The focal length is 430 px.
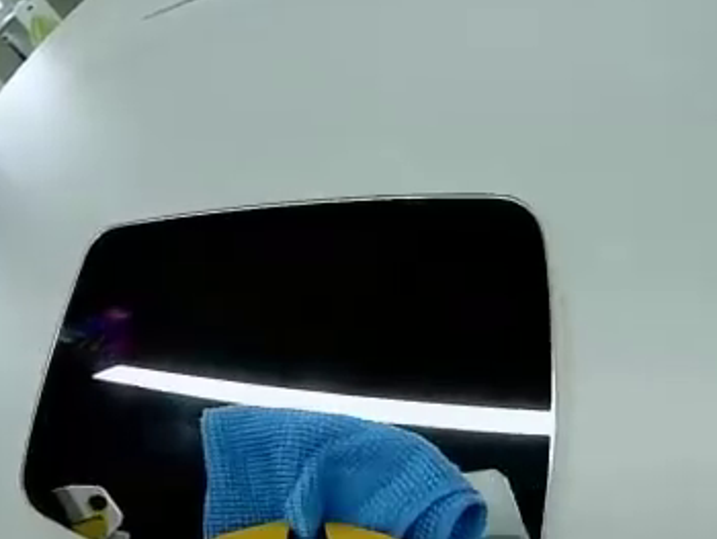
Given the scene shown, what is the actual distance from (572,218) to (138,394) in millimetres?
197

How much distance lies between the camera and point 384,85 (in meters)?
0.227

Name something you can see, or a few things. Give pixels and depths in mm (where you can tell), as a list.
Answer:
- dark rectangular mirror (302, 316)
- blue cleaning cloth (322, 480): 108 mm

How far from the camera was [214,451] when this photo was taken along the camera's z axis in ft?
0.376

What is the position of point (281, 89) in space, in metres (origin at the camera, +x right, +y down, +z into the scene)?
(-0.043, -0.113, 0.248)

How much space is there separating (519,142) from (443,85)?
0.188 feet

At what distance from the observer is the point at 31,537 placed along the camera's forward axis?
13.7 cm

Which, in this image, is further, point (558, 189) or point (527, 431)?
point (558, 189)

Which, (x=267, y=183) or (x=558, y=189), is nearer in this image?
(x=558, y=189)

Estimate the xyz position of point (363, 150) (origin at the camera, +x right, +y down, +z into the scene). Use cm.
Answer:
(0.4, -5.7, 20.2)

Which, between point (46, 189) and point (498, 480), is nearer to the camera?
point (498, 480)

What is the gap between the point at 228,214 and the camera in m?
0.199

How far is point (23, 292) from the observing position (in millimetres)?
225

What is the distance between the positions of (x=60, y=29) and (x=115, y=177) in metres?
0.780

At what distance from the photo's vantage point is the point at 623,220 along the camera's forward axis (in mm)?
156

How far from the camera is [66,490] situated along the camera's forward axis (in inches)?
5.71

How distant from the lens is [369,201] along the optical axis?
18.2 cm
